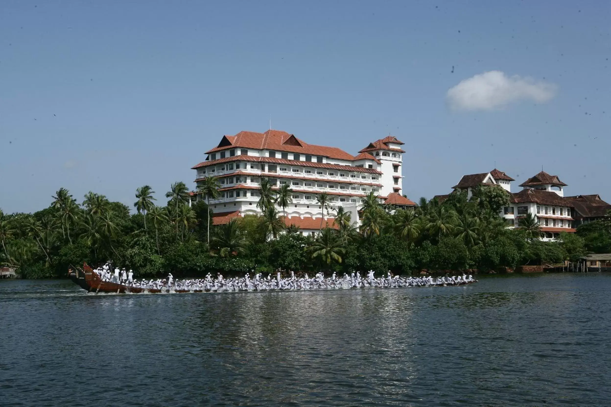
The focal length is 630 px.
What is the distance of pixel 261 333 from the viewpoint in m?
34.1

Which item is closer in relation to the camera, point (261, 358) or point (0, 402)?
point (0, 402)

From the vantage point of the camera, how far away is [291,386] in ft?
72.5

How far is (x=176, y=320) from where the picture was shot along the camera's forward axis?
39812 mm

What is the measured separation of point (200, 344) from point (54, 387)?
9.23 metres

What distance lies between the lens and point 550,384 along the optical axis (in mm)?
22062

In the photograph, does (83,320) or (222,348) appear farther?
(83,320)

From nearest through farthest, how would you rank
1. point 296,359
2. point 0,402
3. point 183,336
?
point 0,402 < point 296,359 < point 183,336

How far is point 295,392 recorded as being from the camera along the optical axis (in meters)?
21.3

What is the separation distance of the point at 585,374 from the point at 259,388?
12099 millimetres

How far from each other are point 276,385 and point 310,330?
1255cm

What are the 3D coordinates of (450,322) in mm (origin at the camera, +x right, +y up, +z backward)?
(8709, -7178, -37844)

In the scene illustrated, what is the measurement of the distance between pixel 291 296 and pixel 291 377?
3523cm

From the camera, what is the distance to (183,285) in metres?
61.8

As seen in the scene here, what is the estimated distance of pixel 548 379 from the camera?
22.8 meters

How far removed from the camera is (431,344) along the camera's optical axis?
3028cm

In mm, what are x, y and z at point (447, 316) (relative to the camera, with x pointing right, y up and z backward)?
(9260, -7378, -41000)

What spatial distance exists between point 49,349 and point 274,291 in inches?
1397

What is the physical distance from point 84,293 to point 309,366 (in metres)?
40.3

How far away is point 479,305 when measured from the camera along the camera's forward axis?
158ft

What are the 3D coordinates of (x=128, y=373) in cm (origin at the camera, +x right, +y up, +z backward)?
(-688, -660, -2447)

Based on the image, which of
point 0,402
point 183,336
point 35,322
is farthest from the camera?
point 35,322
